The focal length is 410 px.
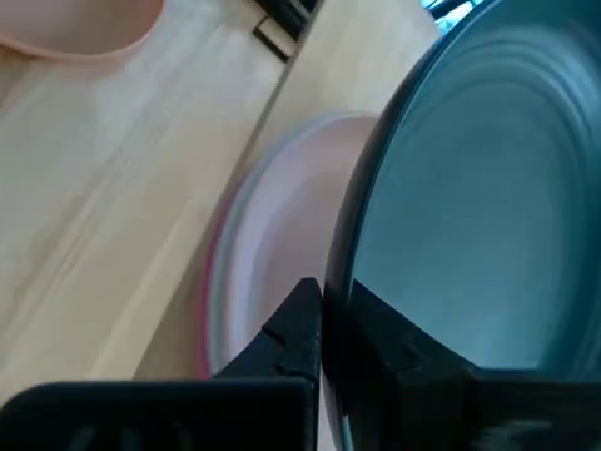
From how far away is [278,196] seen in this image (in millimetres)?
181

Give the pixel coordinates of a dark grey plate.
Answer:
(507, 188)

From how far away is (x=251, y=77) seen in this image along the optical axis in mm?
414

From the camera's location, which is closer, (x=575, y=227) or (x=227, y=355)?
(x=227, y=355)

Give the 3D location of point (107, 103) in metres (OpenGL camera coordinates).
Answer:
(-0.151, 0.095, -0.311)

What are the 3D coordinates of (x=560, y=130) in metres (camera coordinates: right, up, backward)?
(0.102, 0.037, -0.161)

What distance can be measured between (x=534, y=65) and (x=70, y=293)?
0.951 feet

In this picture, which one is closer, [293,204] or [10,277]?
[293,204]

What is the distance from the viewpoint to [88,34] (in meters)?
0.309

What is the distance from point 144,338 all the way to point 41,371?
6.8 centimetres

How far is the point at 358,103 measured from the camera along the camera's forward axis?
11.06 inches

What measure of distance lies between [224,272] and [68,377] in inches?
7.12

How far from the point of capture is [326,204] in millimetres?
203

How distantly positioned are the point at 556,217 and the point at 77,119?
1.010 ft

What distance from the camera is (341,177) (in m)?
0.210

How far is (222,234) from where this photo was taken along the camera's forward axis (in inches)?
6.61

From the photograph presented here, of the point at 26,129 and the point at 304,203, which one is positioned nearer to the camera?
the point at 304,203

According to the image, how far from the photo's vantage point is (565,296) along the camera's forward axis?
0.584 feet
